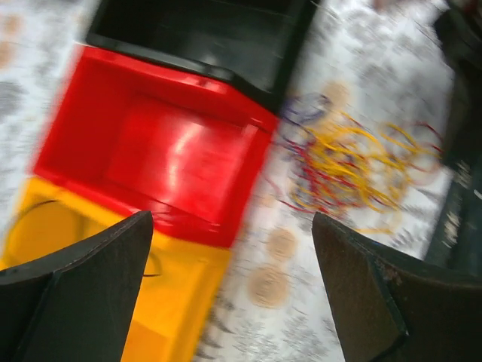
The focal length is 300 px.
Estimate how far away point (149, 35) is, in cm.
31.1
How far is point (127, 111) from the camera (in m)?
0.316
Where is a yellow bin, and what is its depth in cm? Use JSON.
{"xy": [54, 218], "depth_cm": 27.7}
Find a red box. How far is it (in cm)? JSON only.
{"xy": [164, 141], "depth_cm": 30.7}
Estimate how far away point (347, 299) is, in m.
0.104
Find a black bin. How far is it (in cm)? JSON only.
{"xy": [242, 43], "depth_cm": 30.1}
